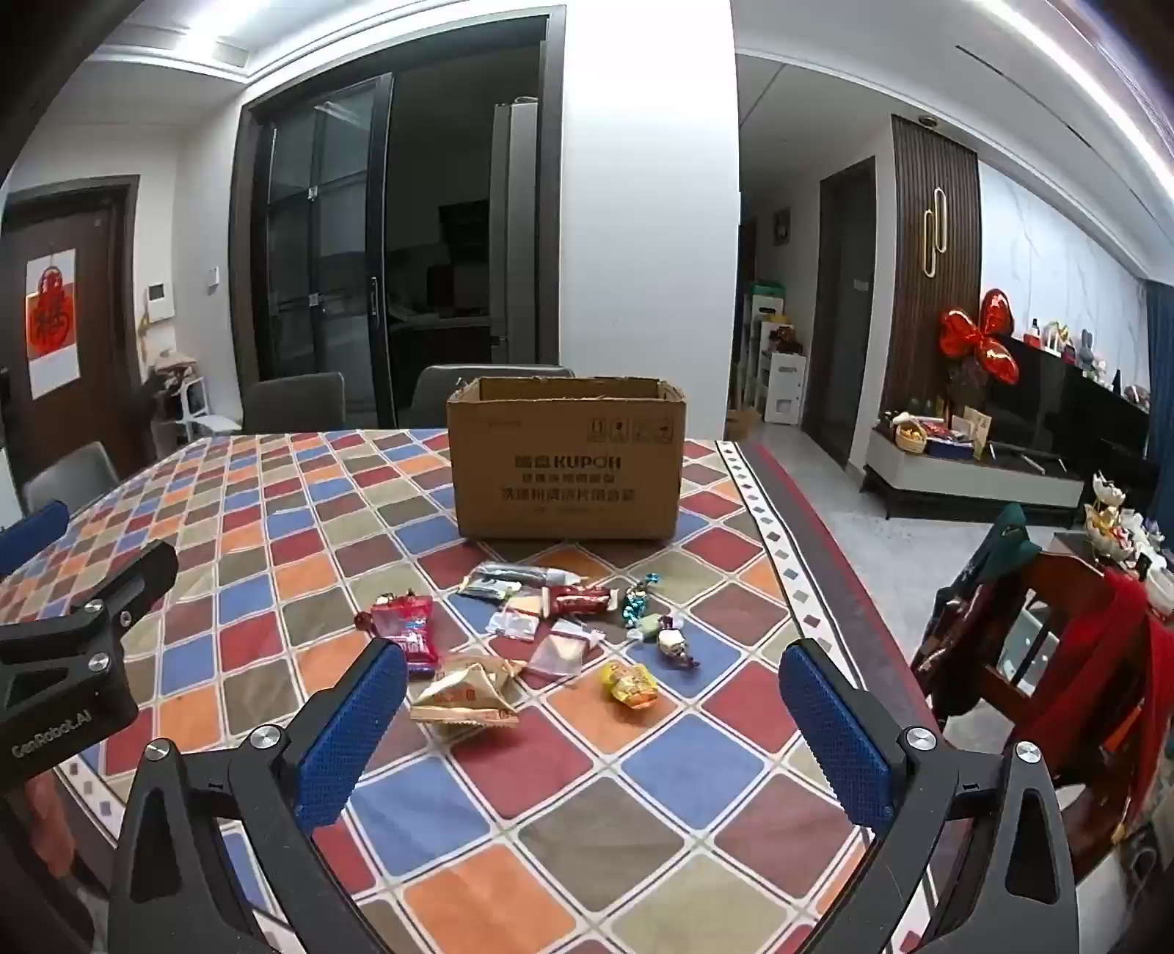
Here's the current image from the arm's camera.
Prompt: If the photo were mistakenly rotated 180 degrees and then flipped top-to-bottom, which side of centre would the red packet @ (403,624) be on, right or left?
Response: right

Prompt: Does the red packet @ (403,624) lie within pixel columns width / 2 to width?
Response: no

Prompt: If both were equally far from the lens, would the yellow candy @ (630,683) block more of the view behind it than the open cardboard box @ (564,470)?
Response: no

